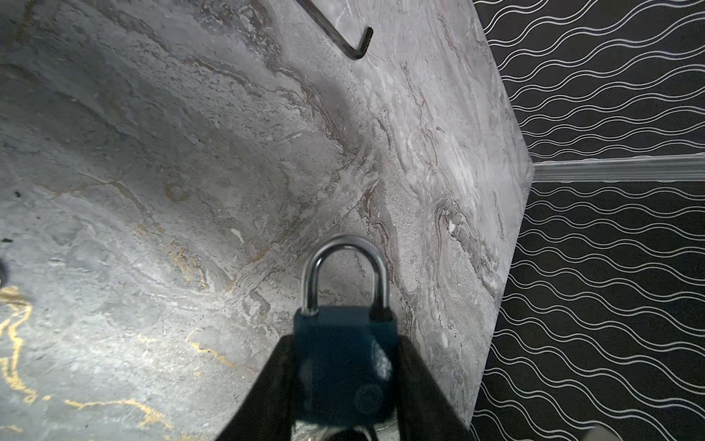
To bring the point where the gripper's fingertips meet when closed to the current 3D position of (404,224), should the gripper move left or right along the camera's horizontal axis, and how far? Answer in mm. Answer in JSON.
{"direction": "right", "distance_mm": 78}

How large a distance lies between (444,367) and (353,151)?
14.89 inches

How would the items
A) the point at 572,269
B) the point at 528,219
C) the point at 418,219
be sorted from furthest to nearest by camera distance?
the point at 528,219 > the point at 572,269 > the point at 418,219

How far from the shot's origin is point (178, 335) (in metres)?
0.177

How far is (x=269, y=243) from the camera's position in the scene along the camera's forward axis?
0.701ft

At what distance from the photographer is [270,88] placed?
0.206 m

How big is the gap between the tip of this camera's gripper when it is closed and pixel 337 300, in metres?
0.176

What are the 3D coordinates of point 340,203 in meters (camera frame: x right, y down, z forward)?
(-0.006, -0.003, 0.259)

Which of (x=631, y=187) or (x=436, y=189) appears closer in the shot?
(x=436, y=189)

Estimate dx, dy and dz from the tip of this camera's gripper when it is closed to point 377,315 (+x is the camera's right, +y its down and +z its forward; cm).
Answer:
(1.2, -1.5, -0.8)

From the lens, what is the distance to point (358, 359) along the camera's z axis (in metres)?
0.081

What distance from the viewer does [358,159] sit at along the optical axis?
270mm

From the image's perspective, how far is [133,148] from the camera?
0.155 metres

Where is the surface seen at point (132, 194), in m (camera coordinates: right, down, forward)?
(-0.135, -0.007, 0.156)

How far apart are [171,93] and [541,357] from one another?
2.350 ft

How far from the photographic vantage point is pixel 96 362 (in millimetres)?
151

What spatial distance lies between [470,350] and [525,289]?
0.742 ft

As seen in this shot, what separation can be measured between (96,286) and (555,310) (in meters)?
0.727

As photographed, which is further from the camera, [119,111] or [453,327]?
[453,327]

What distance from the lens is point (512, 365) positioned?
530mm

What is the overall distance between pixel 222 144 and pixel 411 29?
0.881 ft

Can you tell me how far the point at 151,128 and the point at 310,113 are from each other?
0.396 ft

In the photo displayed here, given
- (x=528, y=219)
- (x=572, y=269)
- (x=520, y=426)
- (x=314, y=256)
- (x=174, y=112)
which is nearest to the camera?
(x=314, y=256)

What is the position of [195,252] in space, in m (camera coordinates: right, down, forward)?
(-0.110, 0.031, 0.180)

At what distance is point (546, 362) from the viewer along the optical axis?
0.496 metres

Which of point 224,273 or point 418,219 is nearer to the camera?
point 224,273

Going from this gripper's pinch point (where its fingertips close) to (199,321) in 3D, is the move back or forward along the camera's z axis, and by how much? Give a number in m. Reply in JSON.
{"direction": "forward", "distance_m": 0.090}
